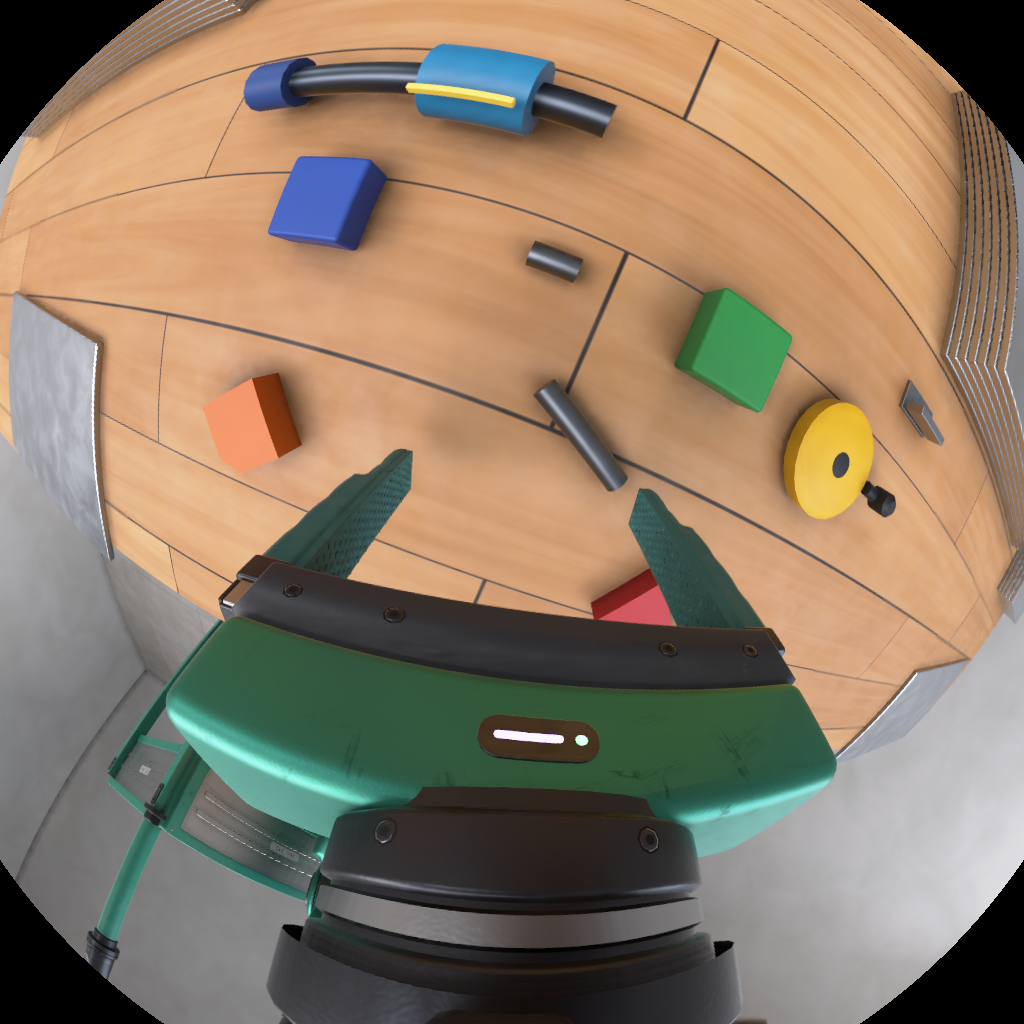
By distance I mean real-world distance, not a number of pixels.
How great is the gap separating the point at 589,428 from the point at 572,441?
13mm

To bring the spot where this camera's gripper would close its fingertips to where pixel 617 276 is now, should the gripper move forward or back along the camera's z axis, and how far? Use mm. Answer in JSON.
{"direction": "back", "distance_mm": 28}

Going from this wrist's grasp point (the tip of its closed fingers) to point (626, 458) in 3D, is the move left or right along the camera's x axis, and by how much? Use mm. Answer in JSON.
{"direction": "right", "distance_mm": 66}

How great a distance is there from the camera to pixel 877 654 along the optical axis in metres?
0.319

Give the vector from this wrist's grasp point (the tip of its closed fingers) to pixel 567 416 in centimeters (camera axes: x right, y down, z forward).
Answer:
(2.4, -4.0, -0.5)

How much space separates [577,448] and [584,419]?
18 millimetres

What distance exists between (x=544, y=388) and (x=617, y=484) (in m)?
0.072

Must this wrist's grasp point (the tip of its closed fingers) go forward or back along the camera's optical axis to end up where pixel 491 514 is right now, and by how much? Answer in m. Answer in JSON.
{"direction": "forward", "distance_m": 0.041}

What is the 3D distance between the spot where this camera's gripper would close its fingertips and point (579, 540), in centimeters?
7.0

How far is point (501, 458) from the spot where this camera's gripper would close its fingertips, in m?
0.034

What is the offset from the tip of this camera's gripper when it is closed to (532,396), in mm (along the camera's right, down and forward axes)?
(5, -55, 7)

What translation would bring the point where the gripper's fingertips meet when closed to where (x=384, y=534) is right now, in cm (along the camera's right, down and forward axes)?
(-10.0, 3.0, 5.2)

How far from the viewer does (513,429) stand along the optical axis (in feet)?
0.734

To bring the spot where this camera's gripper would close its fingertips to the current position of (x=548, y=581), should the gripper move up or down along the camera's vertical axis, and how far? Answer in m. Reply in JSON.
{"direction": "down", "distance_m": 0.065}

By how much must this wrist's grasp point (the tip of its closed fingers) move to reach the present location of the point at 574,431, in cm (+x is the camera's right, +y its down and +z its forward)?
(2.8, -3.2, -0.1)

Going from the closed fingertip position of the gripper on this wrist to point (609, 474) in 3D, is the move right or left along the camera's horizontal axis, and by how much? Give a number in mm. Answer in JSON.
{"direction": "right", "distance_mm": 51}

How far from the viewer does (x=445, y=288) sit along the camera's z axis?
0.188 m

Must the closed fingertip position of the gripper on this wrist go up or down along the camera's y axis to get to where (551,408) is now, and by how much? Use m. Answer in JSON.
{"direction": "up", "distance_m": 0.044}

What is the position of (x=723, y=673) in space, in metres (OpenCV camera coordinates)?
(0.046, 0.035, 0.067)

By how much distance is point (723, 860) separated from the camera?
1.411 meters
